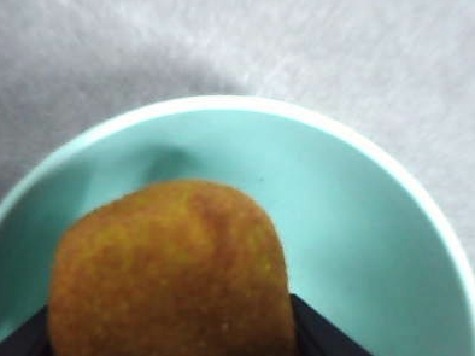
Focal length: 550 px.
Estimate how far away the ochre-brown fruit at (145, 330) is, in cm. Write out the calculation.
Real size ≈ 4.2 cm
Opposite edges: (51, 336), (292, 321)
Size in the image = √((292 − 51)² + (336 − 321)²) = 241 px
Distance from the camera = focal length × real size ÷ size in the image = 550 × 4.2 ÷ 241 = 9.6 cm
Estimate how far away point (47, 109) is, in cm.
17.5
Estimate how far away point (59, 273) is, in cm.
9.8
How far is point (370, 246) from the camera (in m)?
0.148
